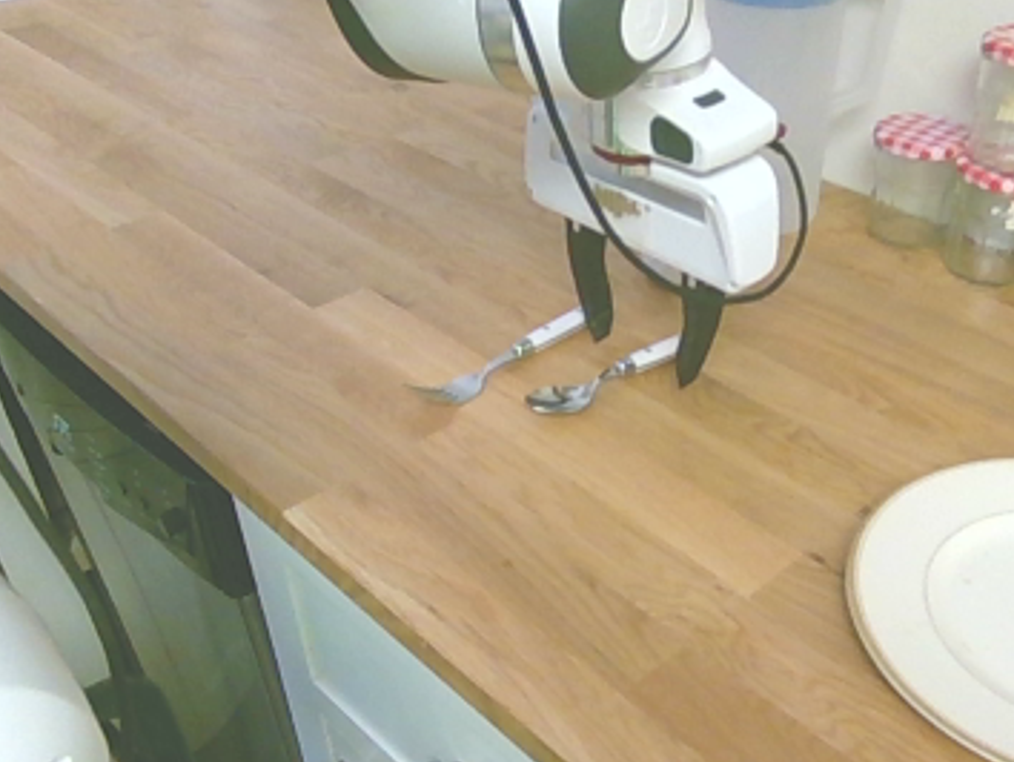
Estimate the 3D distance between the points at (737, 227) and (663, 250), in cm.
7.2
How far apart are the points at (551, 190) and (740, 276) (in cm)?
16.9
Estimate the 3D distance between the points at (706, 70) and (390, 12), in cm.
18.6
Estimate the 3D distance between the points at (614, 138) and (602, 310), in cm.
17.1
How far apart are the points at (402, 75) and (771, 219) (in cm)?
22.5
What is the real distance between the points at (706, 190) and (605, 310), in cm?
18.4
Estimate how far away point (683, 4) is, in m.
0.57
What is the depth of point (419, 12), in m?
0.56
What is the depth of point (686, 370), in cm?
76.2
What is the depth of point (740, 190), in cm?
64.4
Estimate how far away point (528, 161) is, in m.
0.77
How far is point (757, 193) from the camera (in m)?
0.65
